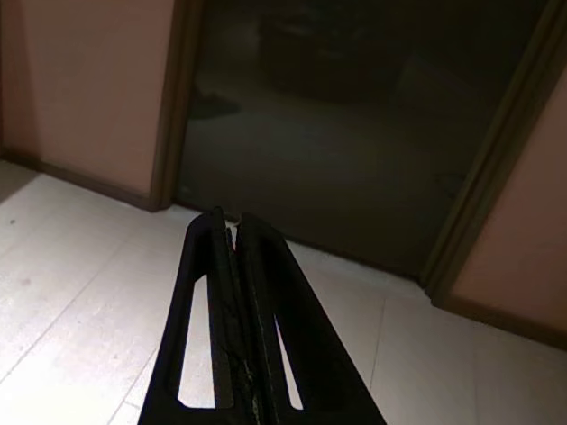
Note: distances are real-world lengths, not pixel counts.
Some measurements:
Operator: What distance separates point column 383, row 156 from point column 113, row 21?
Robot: 66.4 centimetres
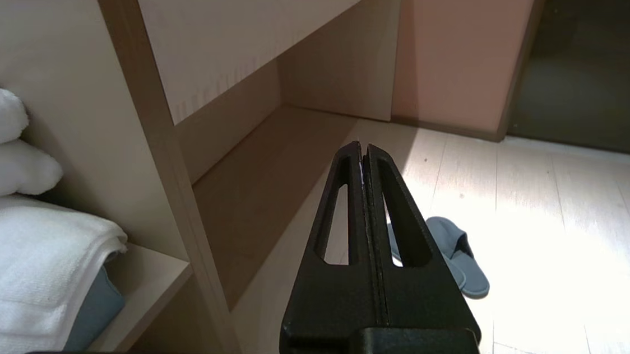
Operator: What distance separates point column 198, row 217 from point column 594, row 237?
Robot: 112.1 centimetres
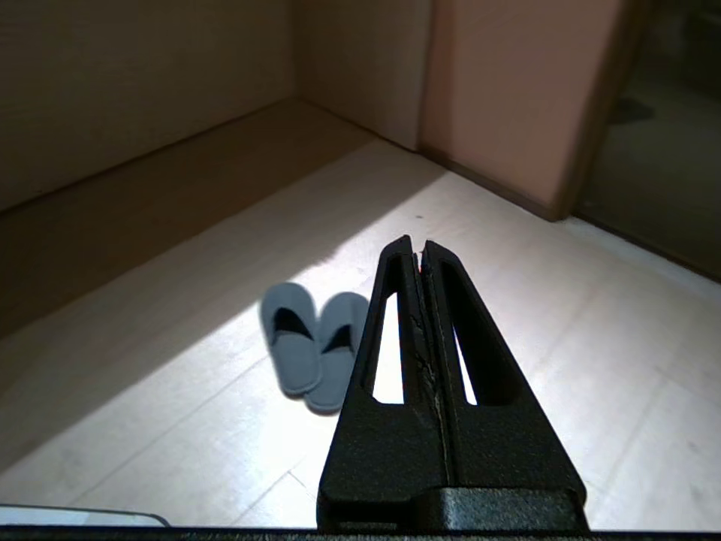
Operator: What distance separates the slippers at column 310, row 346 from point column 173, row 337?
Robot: 27.3 centimetres
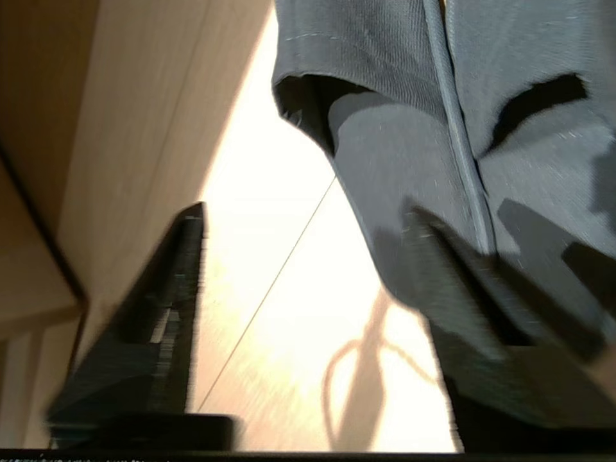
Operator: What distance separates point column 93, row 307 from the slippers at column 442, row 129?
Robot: 55.9 centimetres
